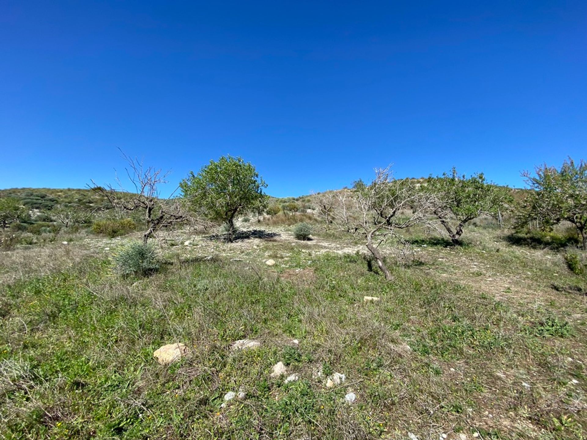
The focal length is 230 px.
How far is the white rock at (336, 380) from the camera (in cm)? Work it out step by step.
Opposite edges: (325, 384), (345, 376)
Physical size ~ 29.0 cm
Apparent size = sqrt((345 - 325)**2 + (384 - 376)**2) = 22 px
Distance from the camera = focal length * physical size / apparent size = 230 * 29.0 / 22 = 303.2 cm
